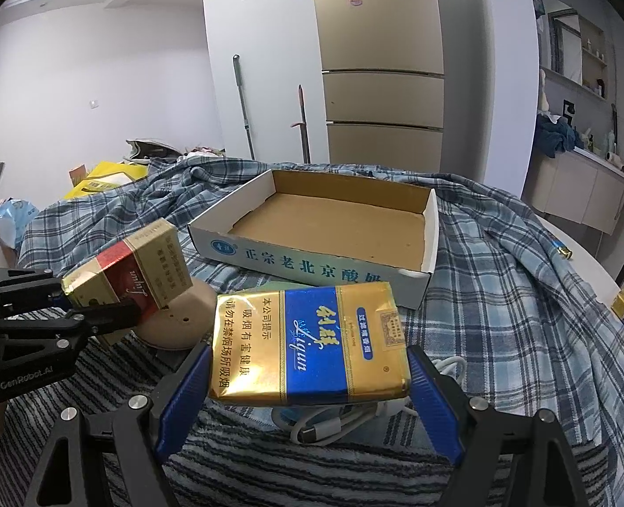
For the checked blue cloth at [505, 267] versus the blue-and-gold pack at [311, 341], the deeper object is the checked blue cloth.
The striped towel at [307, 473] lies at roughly 8.8 cm from the camera.
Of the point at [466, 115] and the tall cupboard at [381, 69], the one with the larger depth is the point at [466, 115].
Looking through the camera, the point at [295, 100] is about 153.6 cm away.
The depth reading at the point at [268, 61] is 141.2 cm.
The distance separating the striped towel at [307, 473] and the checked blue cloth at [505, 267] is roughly 27.4 cm.
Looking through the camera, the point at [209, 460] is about 9.0 cm away.
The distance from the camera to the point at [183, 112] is 264.8 cm.
